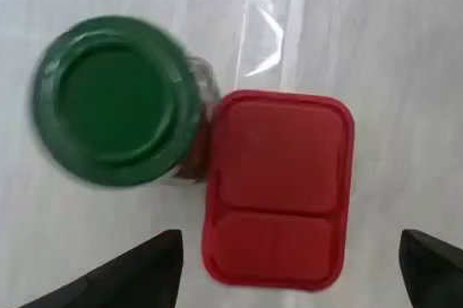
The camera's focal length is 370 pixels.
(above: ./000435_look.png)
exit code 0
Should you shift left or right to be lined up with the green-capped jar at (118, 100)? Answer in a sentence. I'm going with left.
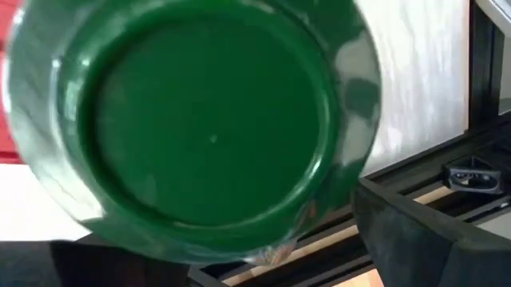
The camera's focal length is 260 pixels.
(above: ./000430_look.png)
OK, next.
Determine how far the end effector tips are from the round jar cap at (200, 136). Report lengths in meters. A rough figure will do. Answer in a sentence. It measures 0.06 m.
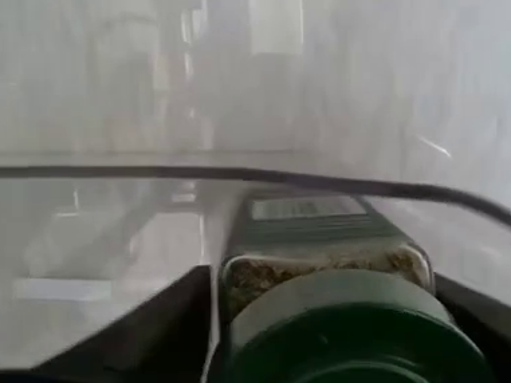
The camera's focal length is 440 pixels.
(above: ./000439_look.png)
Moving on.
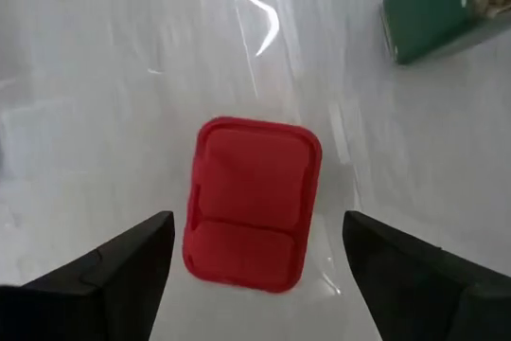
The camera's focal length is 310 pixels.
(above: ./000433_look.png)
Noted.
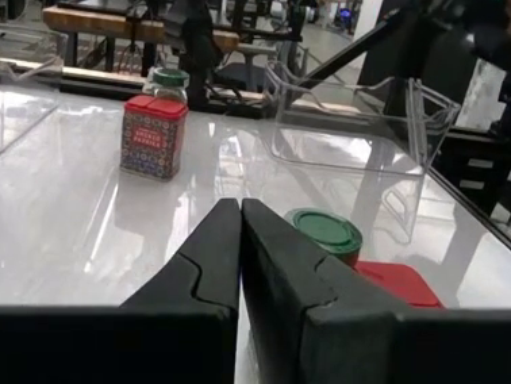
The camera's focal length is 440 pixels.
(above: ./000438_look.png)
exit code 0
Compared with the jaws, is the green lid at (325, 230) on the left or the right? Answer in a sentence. I'm going with right.
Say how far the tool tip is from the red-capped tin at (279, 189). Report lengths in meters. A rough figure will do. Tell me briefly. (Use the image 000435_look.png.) roughly 0.02 m
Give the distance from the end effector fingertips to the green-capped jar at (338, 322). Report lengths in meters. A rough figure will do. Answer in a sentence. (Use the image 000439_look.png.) I'd put it at 0.04 m.
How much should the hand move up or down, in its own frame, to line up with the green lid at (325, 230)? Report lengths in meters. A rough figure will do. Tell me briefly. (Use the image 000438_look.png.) Approximately 0.07 m down.
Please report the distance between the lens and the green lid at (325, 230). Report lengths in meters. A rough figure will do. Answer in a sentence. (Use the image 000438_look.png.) I'd say 0.24 m.
